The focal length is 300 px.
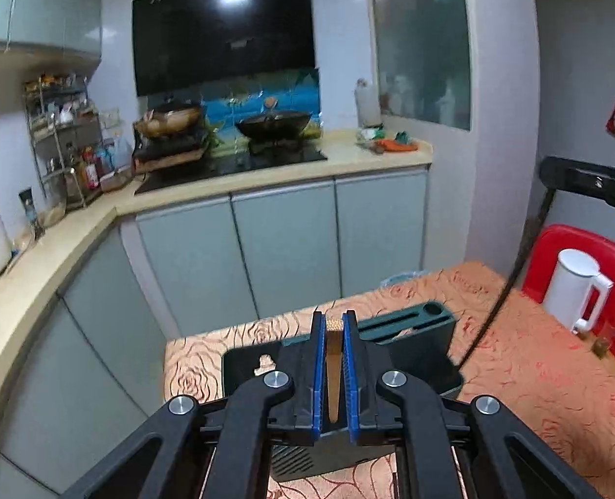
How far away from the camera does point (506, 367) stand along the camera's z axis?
0.35 m

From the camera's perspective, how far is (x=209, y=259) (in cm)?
107.6

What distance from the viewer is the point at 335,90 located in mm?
1375

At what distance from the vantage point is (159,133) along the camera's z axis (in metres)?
0.99

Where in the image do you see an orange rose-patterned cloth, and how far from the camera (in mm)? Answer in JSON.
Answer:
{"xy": [549, 387], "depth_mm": 291}

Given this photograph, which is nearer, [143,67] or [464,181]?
[464,181]

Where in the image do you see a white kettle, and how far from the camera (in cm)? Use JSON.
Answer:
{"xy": [574, 290], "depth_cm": 54.2}

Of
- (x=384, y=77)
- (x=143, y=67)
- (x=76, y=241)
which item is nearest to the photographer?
(x=76, y=241)

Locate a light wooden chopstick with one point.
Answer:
(332, 378)

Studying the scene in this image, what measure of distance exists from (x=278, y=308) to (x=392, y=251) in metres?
0.53

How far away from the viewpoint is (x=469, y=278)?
54.3 cm

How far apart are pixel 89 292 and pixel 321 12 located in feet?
5.03

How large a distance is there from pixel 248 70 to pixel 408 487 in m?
1.44

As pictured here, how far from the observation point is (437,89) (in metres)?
0.90

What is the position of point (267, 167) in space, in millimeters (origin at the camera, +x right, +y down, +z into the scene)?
(-144, -292, 1040)

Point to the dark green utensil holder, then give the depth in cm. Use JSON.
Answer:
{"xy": [407, 339], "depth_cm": 23.8}

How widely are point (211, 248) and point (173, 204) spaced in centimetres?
21.1

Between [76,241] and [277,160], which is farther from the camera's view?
[277,160]

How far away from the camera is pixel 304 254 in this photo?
3.759 feet

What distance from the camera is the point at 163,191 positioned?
0.95 m

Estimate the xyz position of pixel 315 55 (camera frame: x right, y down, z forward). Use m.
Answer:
(0.020, -0.897, 1.186)
